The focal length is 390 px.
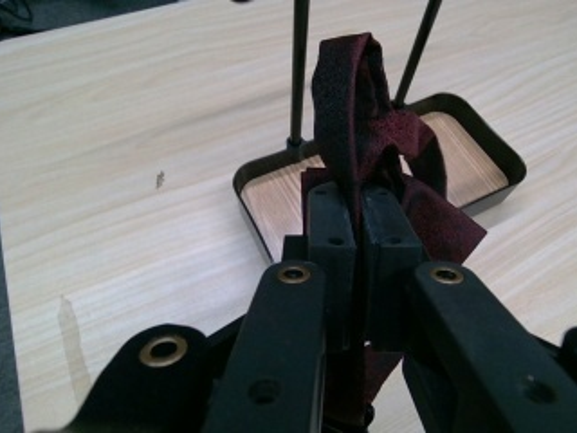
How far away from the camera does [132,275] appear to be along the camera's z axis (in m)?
0.26

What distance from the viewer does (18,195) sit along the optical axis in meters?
0.30

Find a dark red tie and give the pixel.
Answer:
(363,136)

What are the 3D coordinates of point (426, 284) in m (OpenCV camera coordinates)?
(0.026, 0.013, 0.071)

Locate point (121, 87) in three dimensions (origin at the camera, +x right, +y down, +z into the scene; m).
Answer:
(-0.146, -0.114, 0.354)

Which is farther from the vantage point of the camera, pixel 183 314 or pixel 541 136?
pixel 541 136

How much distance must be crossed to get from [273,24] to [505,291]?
33.3cm

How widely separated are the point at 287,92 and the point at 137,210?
0.16 m

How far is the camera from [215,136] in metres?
0.33

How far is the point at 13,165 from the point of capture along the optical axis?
31.2cm

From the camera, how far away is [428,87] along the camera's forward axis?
1.162 ft

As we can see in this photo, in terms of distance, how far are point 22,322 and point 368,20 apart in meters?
0.40

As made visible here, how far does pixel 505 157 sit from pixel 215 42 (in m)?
0.29

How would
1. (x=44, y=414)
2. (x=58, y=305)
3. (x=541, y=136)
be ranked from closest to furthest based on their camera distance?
(x=44, y=414) → (x=58, y=305) → (x=541, y=136)

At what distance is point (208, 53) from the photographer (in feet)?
1.24

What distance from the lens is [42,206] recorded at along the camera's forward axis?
29.2cm

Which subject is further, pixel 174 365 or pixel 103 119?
pixel 103 119

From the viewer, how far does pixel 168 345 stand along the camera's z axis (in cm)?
6.5
